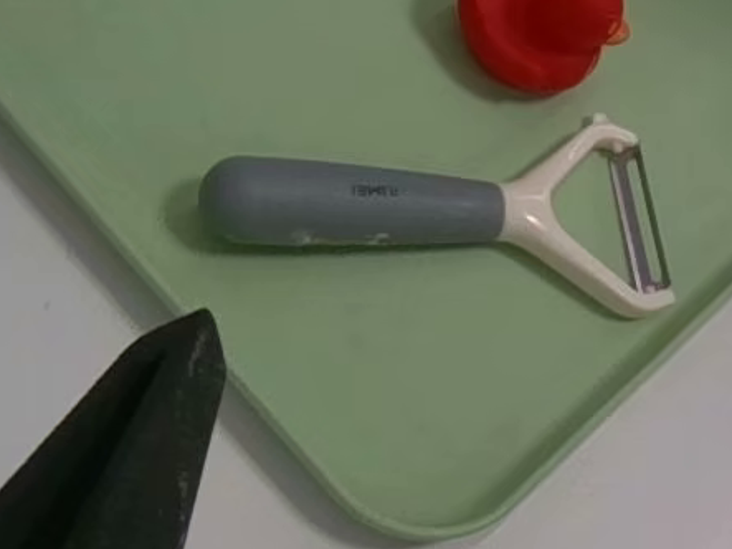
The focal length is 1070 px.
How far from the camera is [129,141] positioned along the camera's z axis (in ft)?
1.017

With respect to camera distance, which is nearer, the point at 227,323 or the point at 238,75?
the point at 227,323

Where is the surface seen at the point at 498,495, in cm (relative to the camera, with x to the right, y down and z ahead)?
(3.7, 6.1, 29.1)

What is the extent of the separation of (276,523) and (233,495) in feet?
0.043

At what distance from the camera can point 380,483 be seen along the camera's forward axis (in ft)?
0.939

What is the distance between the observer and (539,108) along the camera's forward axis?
0.350 m

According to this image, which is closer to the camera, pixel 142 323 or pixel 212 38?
pixel 142 323

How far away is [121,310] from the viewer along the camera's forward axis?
29.2 cm

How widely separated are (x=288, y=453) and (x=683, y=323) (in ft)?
0.431

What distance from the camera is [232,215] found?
288 mm

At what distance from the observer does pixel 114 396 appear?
108mm

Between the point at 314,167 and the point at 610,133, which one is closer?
the point at 314,167

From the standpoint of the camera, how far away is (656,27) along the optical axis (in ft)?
1.237

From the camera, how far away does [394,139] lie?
0.331 meters

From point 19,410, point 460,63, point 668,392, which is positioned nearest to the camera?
point 19,410

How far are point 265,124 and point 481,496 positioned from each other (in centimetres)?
12.4

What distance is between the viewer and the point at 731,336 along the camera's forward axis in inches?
13.23

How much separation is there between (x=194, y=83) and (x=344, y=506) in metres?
0.129

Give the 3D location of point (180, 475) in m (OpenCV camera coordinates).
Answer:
(-0.019, 0.021, 0.112)

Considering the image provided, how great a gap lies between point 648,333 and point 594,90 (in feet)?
0.284

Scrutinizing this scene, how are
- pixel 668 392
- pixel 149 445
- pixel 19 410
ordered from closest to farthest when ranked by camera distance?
pixel 149 445 < pixel 19 410 < pixel 668 392

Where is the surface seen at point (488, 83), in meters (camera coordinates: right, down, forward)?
(0.040, -0.061, 0.348)

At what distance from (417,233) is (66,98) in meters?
0.101
